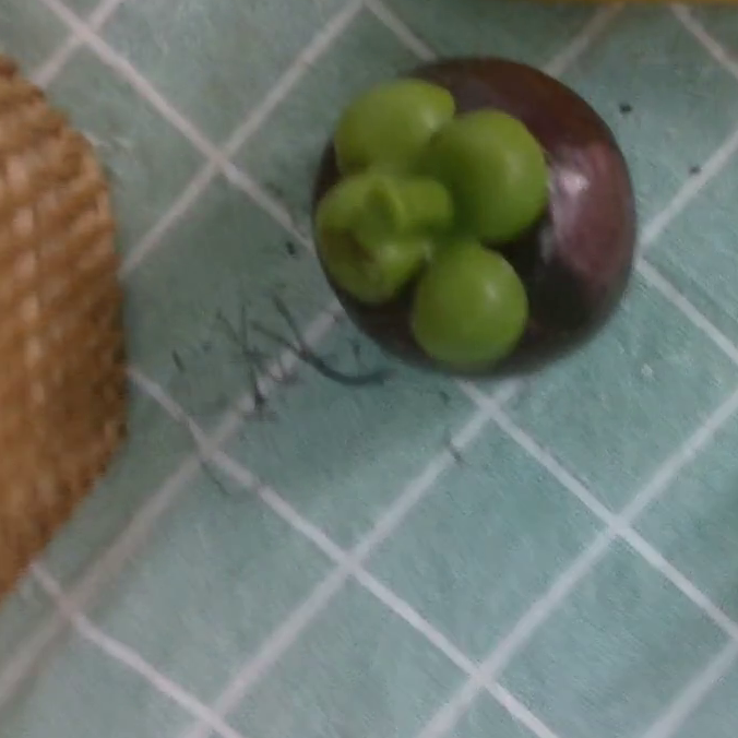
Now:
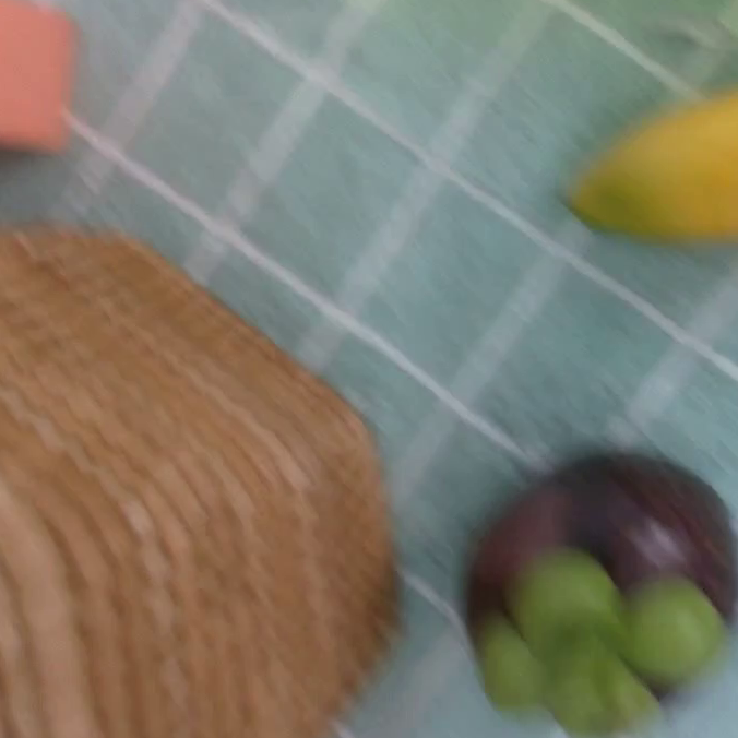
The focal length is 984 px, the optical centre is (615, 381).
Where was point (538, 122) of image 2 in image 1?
out of view
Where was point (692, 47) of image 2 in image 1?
out of view
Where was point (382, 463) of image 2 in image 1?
[114, 222]
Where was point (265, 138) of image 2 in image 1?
out of view
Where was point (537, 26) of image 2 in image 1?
out of view
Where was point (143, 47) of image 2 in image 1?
out of view
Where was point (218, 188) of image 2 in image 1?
out of view
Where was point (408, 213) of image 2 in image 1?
out of view
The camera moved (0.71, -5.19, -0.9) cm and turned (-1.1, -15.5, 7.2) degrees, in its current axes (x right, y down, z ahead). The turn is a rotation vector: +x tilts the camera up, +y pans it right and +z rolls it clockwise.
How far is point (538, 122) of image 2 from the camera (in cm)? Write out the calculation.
Same point in image 1: out of view, so can't triangulate
Estimated depth ≈ 24.4 cm
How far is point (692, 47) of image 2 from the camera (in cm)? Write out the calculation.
Same point in image 1: out of view, so can't triangulate
Estimated depth ≈ 23.3 cm
